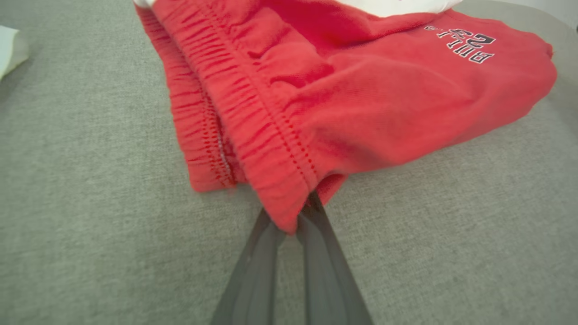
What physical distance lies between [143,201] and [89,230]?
0.071ft

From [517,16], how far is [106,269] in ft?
1.667

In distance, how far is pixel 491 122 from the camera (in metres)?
0.131

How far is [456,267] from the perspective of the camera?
98 mm

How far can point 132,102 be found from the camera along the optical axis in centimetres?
11.3

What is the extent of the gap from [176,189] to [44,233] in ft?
0.169

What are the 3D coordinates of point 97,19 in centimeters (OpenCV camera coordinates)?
(-13.3, -9.6, 14.7)

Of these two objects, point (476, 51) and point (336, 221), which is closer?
point (336, 221)

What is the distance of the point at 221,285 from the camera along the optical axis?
0.082 metres

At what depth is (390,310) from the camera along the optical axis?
0.087m

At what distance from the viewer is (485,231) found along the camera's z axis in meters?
0.107

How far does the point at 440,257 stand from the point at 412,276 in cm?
1.8

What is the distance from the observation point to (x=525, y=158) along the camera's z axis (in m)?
0.134

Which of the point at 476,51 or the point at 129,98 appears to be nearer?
the point at 129,98

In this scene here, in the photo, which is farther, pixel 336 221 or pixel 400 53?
pixel 400 53

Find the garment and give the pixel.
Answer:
(361, 99)

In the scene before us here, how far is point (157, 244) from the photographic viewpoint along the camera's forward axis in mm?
84

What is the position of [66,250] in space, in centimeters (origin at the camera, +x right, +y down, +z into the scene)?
(-8.3, 3.6, 7.9)
